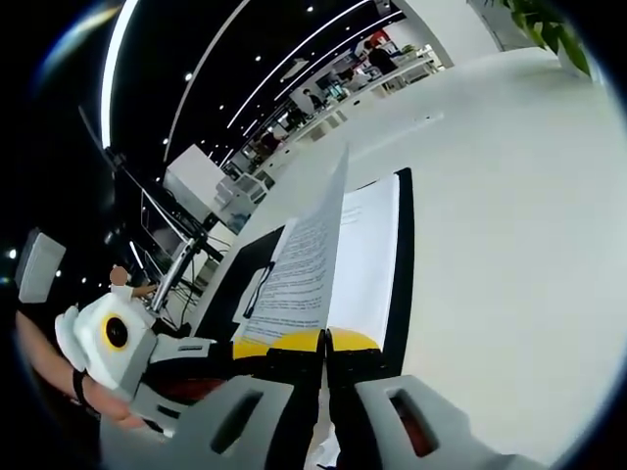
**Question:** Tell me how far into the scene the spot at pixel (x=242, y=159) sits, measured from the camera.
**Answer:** About 482.1cm

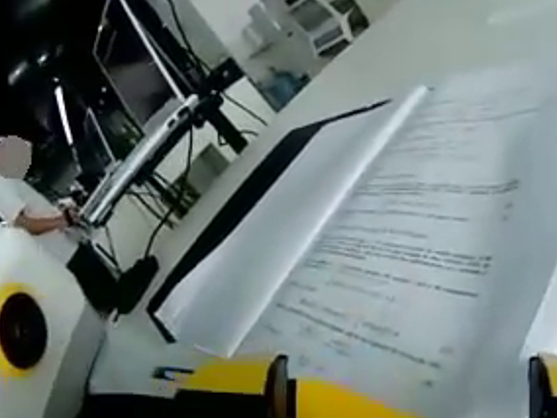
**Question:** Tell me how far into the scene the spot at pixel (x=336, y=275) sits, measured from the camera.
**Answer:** About 23.0cm

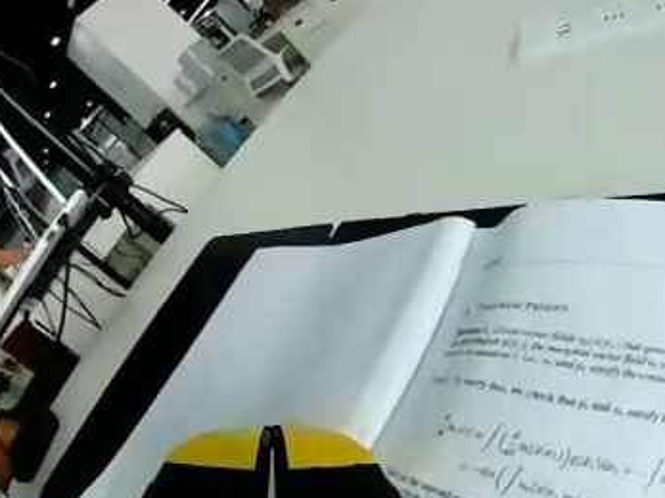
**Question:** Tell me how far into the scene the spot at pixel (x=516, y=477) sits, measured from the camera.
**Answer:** About 8.0cm

